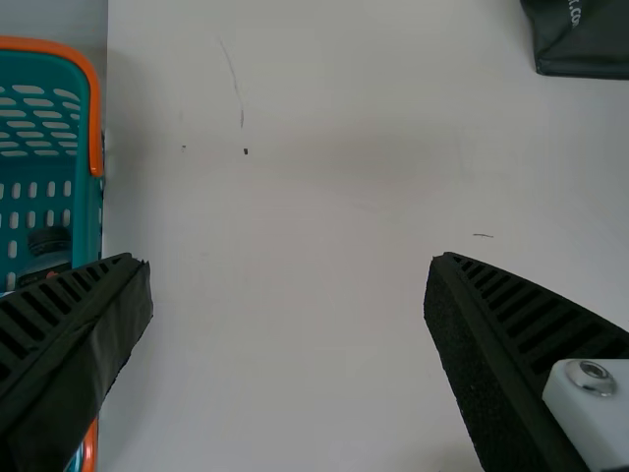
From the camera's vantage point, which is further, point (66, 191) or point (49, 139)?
point (66, 191)

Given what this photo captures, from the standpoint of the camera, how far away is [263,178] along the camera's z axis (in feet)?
1.217

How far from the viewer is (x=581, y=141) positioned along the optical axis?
1.475 ft

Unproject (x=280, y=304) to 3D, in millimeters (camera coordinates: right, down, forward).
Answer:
(-31, 67, 346)

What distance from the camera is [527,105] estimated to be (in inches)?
17.63

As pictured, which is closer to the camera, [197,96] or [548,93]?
[197,96]

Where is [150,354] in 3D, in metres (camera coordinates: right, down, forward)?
(-0.136, 0.104, 0.317)

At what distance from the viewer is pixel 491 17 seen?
1.545ft

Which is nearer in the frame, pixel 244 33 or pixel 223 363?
pixel 223 363

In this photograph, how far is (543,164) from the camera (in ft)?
1.419

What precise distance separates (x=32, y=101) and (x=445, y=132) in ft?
1.377

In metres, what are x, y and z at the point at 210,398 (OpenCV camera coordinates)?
(-0.086, 0.140, 0.317)

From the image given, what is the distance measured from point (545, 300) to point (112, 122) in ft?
1.255

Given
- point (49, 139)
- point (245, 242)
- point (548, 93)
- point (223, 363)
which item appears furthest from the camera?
point (548, 93)

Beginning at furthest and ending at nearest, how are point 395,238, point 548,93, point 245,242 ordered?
1. point 548,93
2. point 395,238
3. point 245,242

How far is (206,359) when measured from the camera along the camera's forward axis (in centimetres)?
32.4

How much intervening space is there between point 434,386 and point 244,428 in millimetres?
175

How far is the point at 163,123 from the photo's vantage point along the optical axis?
36.6 centimetres

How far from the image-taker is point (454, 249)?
389 millimetres

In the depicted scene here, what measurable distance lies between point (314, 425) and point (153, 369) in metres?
0.143

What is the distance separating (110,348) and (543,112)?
50.9 cm

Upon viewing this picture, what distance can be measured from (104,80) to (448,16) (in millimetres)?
395

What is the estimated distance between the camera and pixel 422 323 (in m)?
0.365
